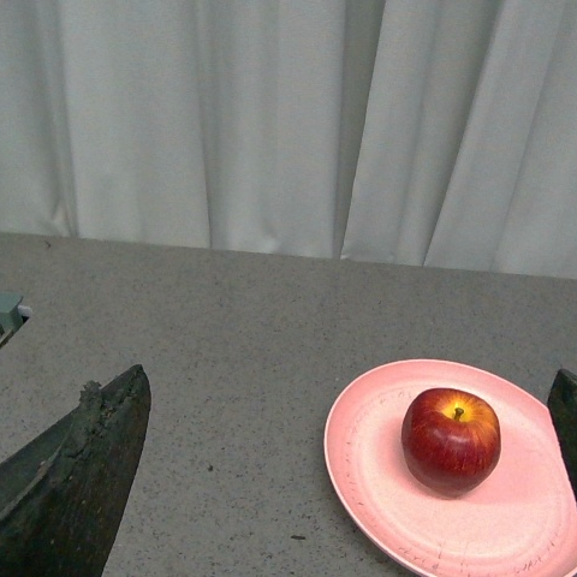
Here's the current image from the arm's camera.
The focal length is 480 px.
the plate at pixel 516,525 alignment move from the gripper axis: 15.8 centimeters to the right, 27.5 centimeters down
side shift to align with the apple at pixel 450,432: 10.2 centimeters to the right
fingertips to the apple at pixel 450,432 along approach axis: 18.1 centimeters
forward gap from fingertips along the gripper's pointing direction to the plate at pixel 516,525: 15.3 centimeters
